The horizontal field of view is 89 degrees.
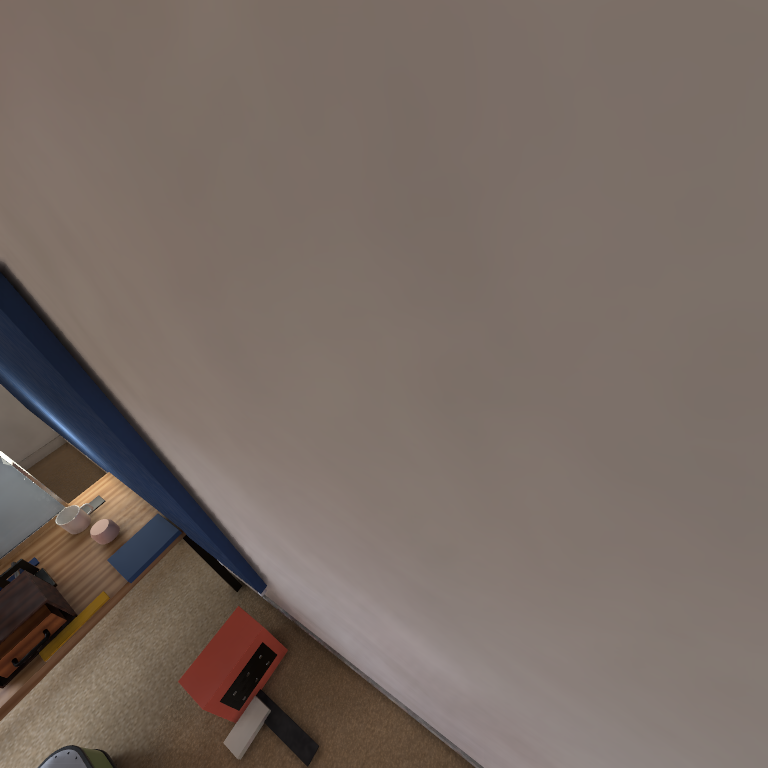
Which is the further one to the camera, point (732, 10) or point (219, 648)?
point (219, 648)

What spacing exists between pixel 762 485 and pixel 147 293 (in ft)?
1.712

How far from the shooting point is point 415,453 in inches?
12.88

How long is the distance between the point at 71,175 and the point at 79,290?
0.257m

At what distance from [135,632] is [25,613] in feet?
3.211

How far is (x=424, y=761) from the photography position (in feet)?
5.461

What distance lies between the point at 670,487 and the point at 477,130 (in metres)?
0.200

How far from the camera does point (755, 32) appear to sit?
3.98 inches

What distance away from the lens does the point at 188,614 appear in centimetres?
225.4

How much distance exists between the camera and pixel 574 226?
0.153 metres

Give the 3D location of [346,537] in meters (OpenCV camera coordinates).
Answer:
(-0.058, 0.236, 0.594)

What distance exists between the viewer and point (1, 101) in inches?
13.33

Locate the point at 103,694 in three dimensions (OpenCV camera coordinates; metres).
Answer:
(-1.461, 1.618, 2.014)

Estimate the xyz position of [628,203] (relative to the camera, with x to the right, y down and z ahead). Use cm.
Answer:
(8.8, -6.5, 13.9)

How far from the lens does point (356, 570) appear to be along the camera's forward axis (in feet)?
2.260

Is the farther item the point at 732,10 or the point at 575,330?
the point at 575,330

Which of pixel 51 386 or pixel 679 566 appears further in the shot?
pixel 51 386

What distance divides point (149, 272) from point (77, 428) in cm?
145.3

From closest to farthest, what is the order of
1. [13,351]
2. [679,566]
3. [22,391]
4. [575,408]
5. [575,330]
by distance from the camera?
[575,330] → [575,408] → [679,566] → [13,351] → [22,391]

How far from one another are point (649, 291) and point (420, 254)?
0.338 ft

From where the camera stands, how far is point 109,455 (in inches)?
56.75

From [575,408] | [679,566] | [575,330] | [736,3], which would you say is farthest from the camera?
[679,566]

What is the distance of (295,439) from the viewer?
1.498 feet
